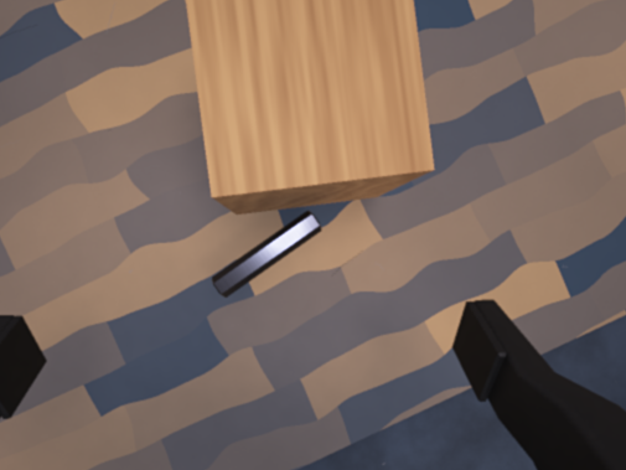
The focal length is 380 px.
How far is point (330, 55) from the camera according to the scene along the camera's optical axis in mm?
96

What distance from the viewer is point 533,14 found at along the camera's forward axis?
0.160 m

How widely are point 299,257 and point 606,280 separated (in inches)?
4.90

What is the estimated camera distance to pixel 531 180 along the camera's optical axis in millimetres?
159

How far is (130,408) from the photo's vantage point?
0.142 meters

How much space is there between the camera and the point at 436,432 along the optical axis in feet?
0.509

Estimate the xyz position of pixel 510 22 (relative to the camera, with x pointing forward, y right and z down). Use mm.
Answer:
(159, 78, -84)

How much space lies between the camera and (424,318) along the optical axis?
15.3 cm

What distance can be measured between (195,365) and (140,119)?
3.83 inches

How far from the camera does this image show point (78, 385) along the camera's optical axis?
5.52 inches

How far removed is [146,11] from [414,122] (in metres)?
0.117

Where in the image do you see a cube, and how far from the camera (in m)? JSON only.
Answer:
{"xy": [308, 78], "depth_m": 0.095}

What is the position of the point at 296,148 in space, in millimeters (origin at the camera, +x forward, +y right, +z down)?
(94, -4, -21)

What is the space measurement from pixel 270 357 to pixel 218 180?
3.25 inches

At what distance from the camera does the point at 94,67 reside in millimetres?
144
